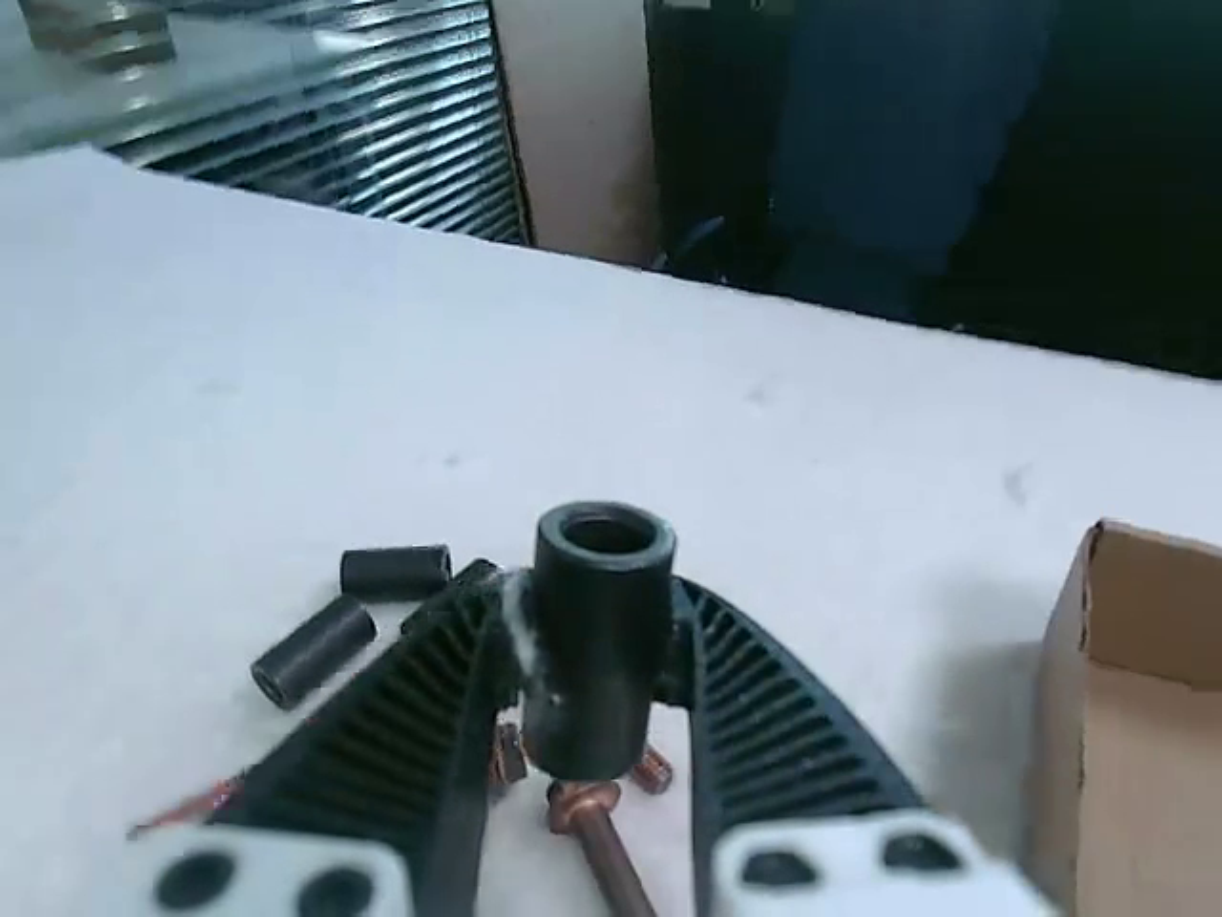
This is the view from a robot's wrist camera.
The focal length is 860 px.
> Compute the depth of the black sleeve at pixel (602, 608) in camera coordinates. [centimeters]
12 centimeters
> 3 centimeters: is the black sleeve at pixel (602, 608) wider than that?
No
